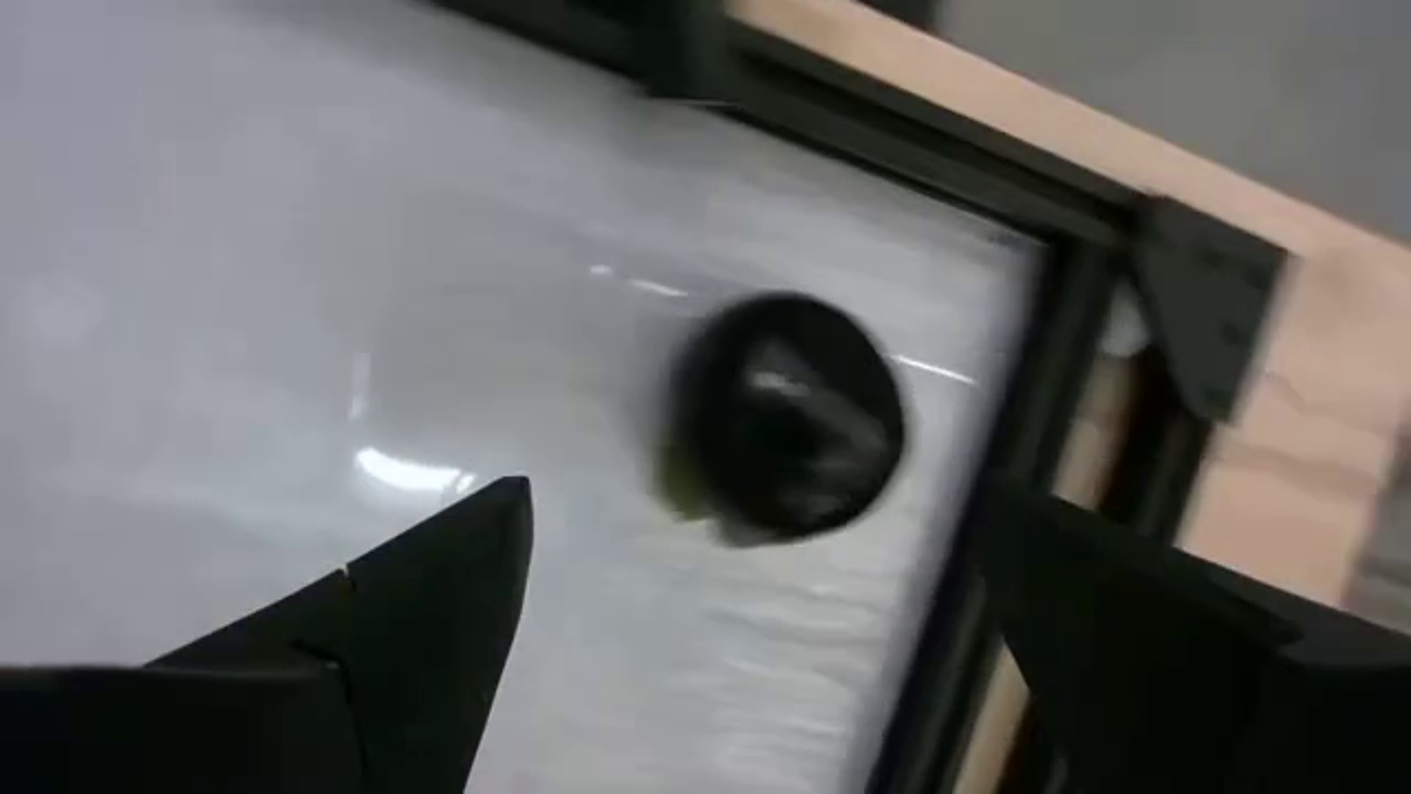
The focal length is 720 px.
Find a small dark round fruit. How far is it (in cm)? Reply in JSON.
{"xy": [788, 420], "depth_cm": 17.5}
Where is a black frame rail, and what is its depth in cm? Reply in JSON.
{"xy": [1037, 442], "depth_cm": 22.7}
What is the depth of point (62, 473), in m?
0.182
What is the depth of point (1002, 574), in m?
0.098
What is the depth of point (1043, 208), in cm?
21.6
